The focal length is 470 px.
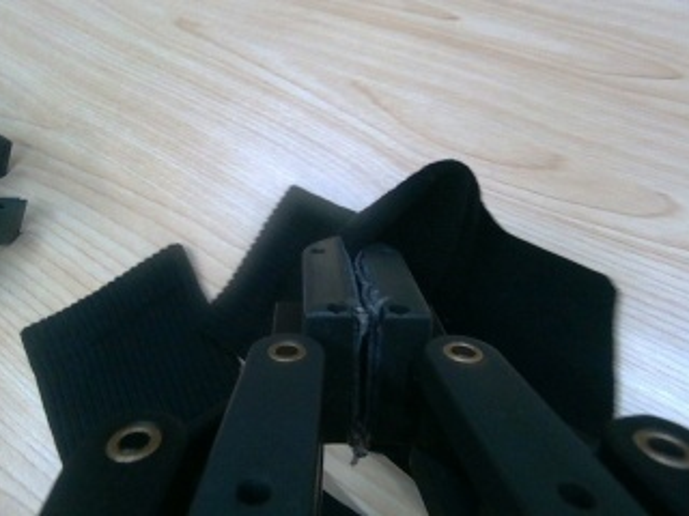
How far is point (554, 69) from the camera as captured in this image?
218 millimetres

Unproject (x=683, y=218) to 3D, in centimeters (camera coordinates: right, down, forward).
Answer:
(12.4, -1.5, 18.3)

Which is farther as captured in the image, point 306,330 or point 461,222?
point 461,222

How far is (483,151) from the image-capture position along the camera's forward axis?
0.202m

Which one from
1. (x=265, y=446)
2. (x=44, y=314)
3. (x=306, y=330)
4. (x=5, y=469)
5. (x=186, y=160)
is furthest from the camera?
(x=186, y=160)

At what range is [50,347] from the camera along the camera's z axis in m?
0.174

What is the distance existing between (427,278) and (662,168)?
0.106 metres

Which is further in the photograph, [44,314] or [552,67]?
[552,67]

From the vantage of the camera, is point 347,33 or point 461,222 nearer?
point 461,222

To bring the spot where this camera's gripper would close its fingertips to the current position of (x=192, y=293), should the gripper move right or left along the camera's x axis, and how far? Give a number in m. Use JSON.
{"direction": "left", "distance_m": 0.058}

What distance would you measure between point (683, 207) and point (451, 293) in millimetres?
94

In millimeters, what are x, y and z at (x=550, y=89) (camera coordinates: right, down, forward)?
(89, -74, 213)

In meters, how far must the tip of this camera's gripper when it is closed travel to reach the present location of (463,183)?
0.082

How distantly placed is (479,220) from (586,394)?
0.227 ft

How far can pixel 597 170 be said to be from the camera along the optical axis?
19.4 cm

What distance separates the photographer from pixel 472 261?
0.584ft

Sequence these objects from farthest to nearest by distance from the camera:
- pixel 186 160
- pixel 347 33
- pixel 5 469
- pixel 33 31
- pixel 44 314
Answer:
pixel 33 31, pixel 347 33, pixel 186 160, pixel 44 314, pixel 5 469

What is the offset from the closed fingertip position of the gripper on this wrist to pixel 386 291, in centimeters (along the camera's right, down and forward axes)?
(0.9, -0.2, -2.6)

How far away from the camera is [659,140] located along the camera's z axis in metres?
0.198

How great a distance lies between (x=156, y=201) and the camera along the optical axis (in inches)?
8.12

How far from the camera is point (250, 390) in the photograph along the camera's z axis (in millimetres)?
64

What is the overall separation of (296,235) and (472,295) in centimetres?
7.1

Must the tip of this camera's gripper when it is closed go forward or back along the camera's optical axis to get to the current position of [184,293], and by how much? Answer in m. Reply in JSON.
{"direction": "forward", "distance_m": 0.067}

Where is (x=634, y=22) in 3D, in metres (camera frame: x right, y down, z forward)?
(0.131, -0.107, 0.225)

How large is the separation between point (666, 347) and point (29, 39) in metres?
0.352

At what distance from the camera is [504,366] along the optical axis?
0.237ft

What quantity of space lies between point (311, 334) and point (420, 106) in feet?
0.534
